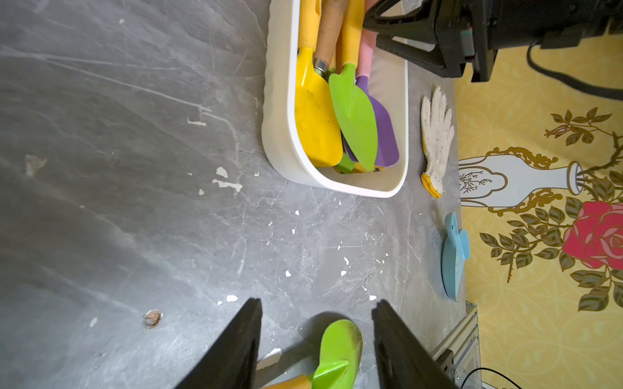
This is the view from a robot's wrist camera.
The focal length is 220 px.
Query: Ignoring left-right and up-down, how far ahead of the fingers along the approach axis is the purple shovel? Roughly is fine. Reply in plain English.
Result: I'd say 172 mm.
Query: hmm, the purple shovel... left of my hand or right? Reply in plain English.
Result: Right, as far as I can tell.
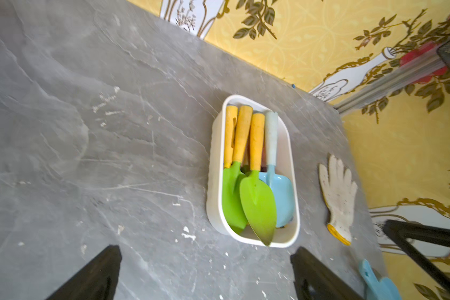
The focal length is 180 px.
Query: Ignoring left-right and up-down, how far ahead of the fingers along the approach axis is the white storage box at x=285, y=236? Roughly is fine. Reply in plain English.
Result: I'd say 144 mm.
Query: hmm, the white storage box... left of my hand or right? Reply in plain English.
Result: Right, as far as I can tell.
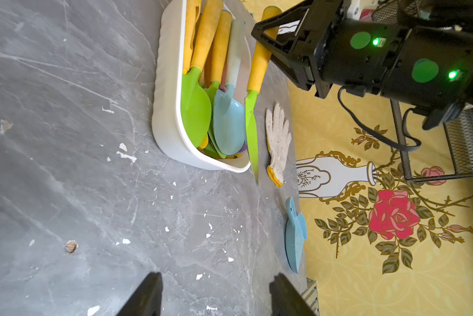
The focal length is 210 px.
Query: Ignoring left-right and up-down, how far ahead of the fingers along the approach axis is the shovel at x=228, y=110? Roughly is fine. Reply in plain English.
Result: I'd say 264 mm.
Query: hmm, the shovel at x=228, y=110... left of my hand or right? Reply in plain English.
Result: Right, as far as I can tell.
